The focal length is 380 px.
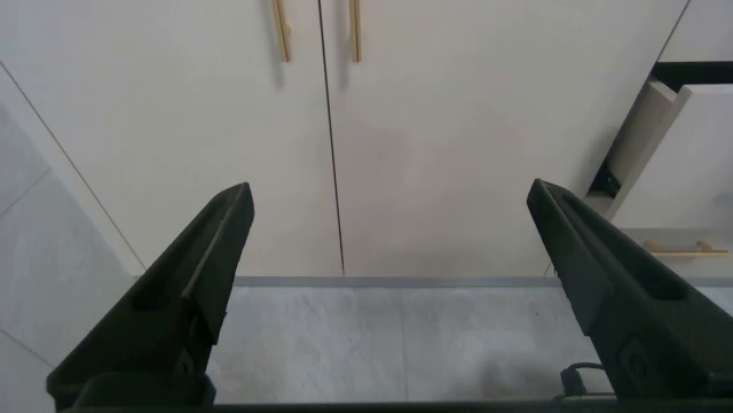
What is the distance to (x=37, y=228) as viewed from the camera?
53.8cm

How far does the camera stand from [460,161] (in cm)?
56.5

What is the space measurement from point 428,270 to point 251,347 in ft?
1.304

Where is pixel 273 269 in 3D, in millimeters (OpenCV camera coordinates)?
(-181, 117, 744)

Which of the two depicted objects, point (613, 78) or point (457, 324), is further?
point (457, 324)

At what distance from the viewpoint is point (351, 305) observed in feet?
2.766

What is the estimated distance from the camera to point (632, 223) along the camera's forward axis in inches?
22.19

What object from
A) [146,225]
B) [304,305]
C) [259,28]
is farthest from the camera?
[304,305]

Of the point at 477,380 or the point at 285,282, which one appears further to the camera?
the point at 285,282

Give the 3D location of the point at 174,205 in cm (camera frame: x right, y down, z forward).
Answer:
(-31.2, -0.6, 61.6)

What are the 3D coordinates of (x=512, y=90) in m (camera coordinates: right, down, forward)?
(0.190, -0.154, 0.484)

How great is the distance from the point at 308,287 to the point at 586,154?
609mm

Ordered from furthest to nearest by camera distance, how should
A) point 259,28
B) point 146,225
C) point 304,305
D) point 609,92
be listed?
point 304,305
point 146,225
point 609,92
point 259,28

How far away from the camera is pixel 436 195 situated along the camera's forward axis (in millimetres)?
614

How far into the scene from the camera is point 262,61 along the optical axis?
1.487 feet

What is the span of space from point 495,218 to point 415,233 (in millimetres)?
141

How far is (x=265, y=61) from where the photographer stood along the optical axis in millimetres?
453

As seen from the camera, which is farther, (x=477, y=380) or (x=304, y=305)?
(x=304, y=305)

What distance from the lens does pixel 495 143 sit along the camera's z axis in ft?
1.782

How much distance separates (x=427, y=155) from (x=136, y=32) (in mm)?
395

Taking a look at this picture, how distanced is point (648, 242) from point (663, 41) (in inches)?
15.68

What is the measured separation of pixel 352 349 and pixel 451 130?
0.490 m

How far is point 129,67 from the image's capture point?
1.489ft
